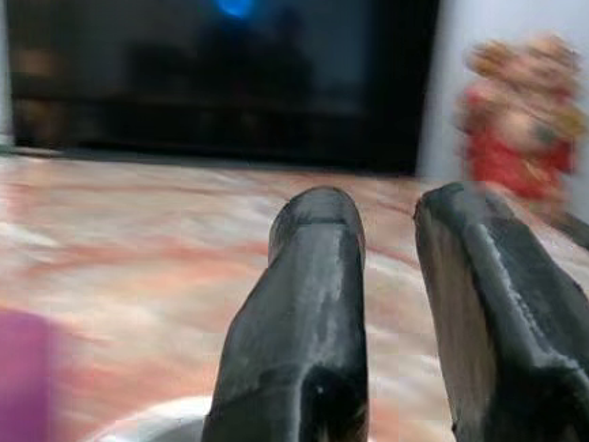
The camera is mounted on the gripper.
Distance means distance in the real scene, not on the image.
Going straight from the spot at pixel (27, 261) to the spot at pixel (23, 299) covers 8.3 centimetres.
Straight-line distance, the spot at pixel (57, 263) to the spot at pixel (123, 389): 22.6 centimetres.
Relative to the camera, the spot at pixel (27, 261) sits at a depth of 53.5 centimetres.
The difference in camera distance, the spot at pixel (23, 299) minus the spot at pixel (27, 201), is -28.7 centimetres.
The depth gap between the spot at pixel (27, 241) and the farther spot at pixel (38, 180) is 25.0 centimetres.
